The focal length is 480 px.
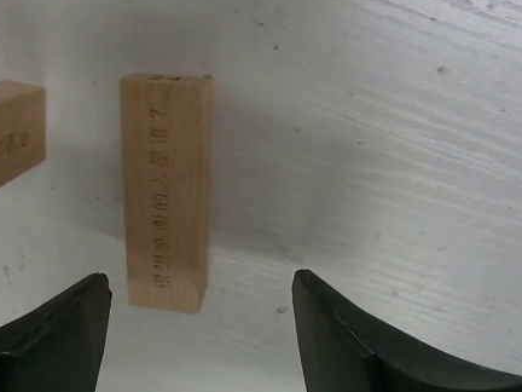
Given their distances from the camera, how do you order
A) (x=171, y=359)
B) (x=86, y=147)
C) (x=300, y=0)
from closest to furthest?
(x=300, y=0), (x=86, y=147), (x=171, y=359)

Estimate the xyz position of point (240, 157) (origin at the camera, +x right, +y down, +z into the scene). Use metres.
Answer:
(-0.007, -0.012, 0.148)

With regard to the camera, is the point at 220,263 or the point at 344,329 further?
the point at 220,263

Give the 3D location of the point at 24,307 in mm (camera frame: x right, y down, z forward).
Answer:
(-93, 44, 177)

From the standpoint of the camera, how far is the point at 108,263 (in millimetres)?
166

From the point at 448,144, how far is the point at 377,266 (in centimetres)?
4.4

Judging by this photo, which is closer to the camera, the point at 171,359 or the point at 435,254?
the point at 435,254

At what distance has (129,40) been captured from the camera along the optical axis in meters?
0.137

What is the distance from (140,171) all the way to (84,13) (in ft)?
0.157

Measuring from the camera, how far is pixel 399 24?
13.1cm

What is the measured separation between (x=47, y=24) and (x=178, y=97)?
4.8cm

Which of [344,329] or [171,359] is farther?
[171,359]

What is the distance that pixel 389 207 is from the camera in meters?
0.150

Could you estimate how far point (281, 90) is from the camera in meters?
0.139

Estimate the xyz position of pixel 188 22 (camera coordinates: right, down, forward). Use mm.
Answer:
(-21, -48, 134)

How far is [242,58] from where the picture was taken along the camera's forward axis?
0.449ft

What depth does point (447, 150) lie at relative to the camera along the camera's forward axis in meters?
0.142

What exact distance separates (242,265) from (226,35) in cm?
7.3

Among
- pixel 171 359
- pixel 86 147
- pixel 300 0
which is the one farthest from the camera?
pixel 171 359

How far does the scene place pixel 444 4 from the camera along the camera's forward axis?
128mm

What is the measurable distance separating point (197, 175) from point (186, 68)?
0.103 feet

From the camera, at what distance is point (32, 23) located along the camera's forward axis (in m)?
0.138

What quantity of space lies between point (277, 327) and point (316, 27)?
10.0 centimetres
